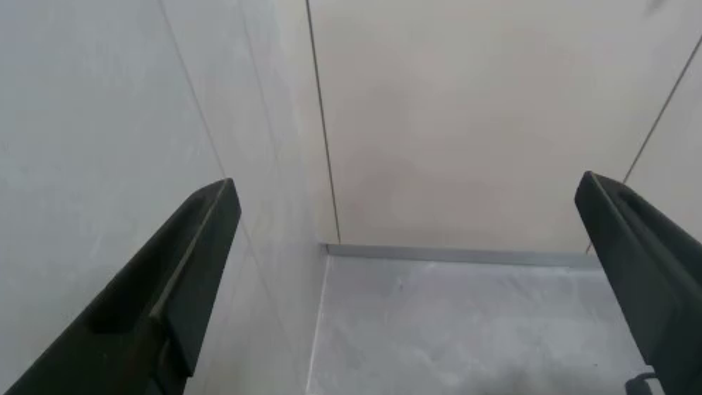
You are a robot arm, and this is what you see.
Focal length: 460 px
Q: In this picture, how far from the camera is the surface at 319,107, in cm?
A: 52.2 cm
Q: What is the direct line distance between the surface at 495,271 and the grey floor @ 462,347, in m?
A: 0.158 m
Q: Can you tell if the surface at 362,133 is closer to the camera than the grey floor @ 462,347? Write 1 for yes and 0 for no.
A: 1
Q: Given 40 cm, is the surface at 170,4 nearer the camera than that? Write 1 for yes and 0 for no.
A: 1
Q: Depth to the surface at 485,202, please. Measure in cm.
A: 62.8 cm
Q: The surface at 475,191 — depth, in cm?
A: 61.2 cm
